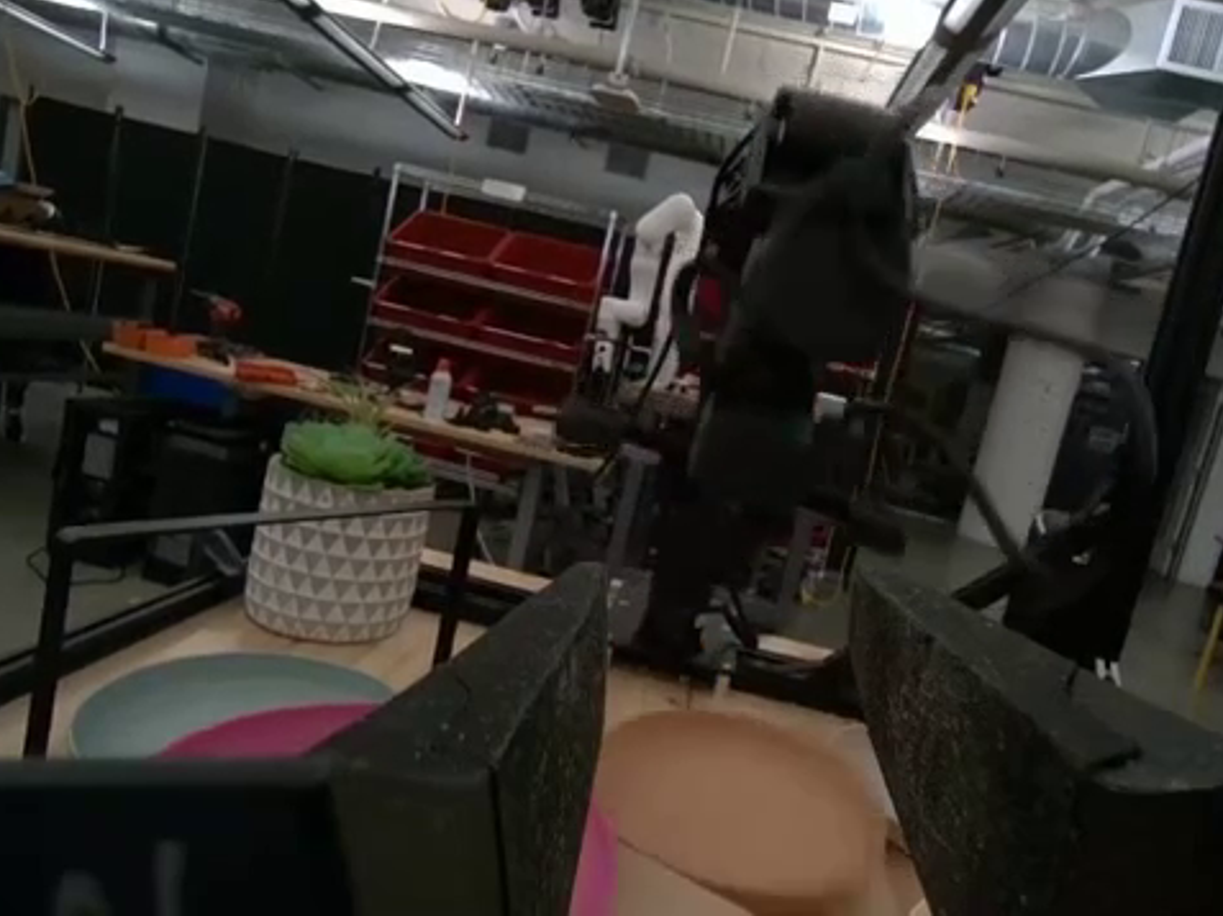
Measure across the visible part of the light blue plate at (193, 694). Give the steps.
Actual size ≈ 15.7 cm
Edge pixels: (70, 729), (338, 667)
Size in the image = sqrt((338 - 70)^2 + (729 - 667)^2) = 275 px
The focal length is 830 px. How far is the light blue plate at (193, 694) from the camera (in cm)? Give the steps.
Distance from the camera = focal length * actual size / size in the image = 830 * 15.7 / 275 = 47.4 cm
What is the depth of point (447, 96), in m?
4.717
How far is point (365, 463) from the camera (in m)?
0.631
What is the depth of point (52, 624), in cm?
27.2
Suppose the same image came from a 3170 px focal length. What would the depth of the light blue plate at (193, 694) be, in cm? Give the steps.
Distance from the camera = focal length * actual size / size in the image = 3170 * 15.7 / 275 = 181.0 cm
